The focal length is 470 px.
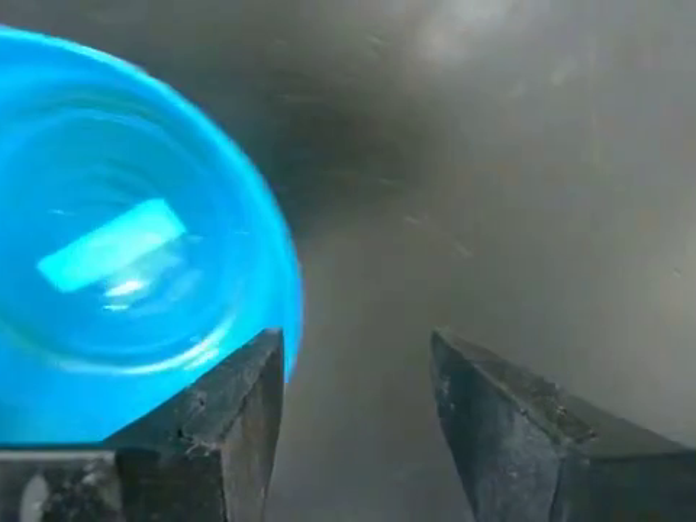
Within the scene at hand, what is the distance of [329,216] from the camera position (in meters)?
0.15

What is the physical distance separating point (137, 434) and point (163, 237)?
96 millimetres

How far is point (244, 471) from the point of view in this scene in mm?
70

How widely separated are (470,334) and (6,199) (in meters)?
0.16

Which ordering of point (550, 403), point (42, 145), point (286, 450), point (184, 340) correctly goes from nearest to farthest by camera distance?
point (550, 403)
point (42, 145)
point (184, 340)
point (286, 450)

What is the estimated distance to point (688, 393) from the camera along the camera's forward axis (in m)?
0.20

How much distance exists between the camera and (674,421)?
0.21 metres

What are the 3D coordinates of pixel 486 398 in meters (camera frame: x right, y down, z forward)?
(0.023, 0.023, 0.079)

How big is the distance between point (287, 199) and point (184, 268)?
4.0cm

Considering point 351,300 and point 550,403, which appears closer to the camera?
point 550,403

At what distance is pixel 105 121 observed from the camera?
127 millimetres

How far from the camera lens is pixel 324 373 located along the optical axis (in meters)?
0.18

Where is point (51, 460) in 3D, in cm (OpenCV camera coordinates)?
(-2.2, 1.5, 3.3)

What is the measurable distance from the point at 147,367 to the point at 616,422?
0.445ft

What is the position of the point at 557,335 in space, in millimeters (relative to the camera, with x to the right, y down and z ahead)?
(80, 29, 184)

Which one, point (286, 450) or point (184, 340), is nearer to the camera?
point (184, 340)

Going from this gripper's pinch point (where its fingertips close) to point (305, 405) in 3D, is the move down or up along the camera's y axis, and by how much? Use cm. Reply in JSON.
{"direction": "down", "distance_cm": 3.6}

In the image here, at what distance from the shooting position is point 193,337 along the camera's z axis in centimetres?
15.3

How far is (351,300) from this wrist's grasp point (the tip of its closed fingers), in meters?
0.06

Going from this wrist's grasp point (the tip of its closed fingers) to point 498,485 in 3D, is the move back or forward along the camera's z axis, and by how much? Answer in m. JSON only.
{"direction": "back", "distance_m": 0.033}

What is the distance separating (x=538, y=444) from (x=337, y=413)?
131 mm

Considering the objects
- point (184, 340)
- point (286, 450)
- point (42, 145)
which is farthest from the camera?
point (286, 450)

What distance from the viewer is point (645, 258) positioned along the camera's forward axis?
175mm

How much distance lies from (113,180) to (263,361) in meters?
0.09

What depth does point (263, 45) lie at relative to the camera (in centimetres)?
13.0

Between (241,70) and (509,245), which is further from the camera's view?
(509,245)

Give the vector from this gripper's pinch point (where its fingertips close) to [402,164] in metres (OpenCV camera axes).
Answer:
(0.014, -0.050, 0.040)
